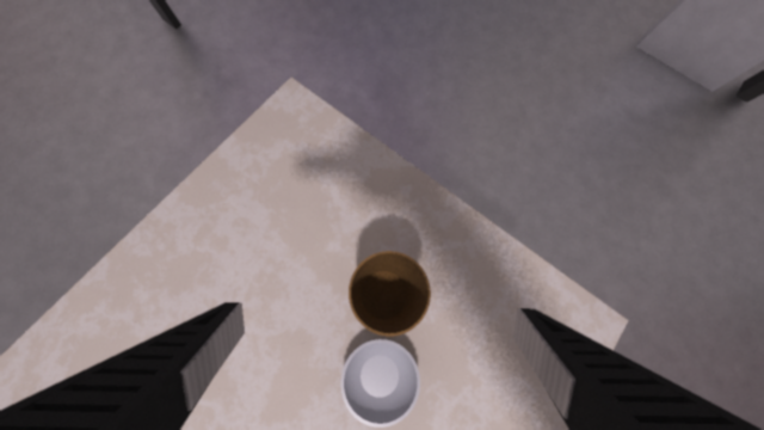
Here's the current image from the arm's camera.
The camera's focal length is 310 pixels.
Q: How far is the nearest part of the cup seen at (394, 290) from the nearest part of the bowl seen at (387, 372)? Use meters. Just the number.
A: 0.015
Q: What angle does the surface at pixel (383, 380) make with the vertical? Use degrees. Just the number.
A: 90
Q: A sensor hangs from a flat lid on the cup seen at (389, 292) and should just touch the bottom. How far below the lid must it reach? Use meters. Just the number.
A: 0.105
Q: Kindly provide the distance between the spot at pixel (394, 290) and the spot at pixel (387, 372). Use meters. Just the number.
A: 0.089
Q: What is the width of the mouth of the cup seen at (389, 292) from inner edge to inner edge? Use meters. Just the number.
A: 0.067
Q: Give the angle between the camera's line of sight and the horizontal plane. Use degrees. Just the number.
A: 74
